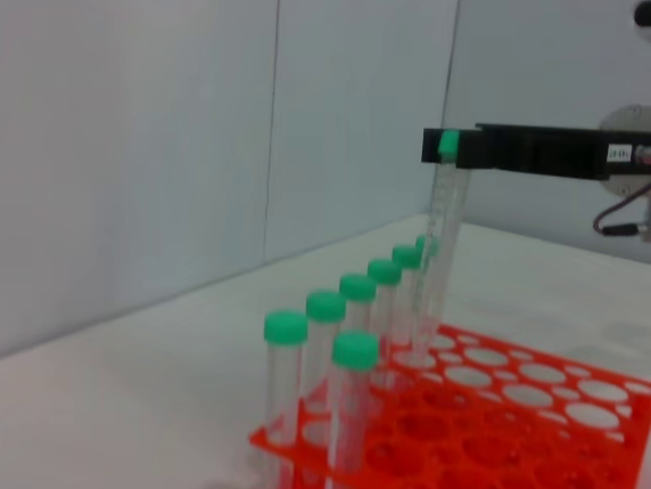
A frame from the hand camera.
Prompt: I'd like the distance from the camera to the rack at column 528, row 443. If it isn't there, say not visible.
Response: Around 36.3 cm.

